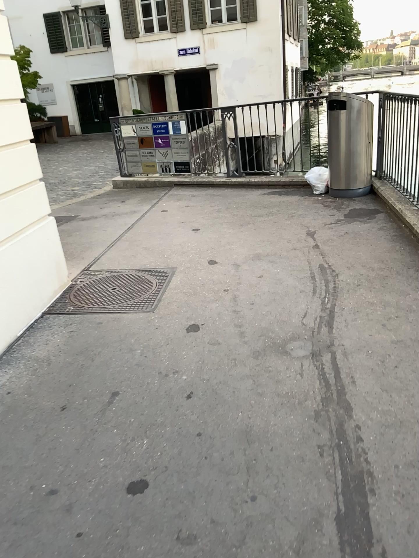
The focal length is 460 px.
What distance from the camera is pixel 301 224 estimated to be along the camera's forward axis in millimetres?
4695

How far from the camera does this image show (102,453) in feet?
6.37

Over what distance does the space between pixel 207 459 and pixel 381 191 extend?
3.93 m

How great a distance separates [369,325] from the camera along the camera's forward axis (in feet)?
8.84

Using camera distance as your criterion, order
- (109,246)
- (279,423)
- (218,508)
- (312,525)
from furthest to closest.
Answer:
(109,246) → (279,423) → (218,508) → (312,525)

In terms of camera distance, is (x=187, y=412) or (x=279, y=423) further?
(x=187, y=412)

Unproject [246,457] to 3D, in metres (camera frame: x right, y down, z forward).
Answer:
(0.14, 0.72, 1.85)

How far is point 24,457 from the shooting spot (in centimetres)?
196

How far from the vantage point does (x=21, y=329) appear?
3.05m

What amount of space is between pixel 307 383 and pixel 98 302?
5.74ft

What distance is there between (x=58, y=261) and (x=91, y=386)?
58.2 inches

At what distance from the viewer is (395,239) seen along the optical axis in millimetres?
4004

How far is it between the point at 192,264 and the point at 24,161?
1.52 m

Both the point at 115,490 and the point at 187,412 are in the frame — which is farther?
the point at 187,412

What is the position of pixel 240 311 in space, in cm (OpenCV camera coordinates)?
(19, 22, 303)

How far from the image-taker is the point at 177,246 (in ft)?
14.5

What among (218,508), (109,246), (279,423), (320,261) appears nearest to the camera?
(218,508)

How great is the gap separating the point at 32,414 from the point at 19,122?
78.6 inches

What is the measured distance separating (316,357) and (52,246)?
215 centimetres

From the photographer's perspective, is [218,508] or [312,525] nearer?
[312,525]

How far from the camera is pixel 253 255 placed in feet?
13.1

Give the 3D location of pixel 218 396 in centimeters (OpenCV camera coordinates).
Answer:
(4, 57, 223)

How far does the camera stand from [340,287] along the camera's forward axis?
3.18m
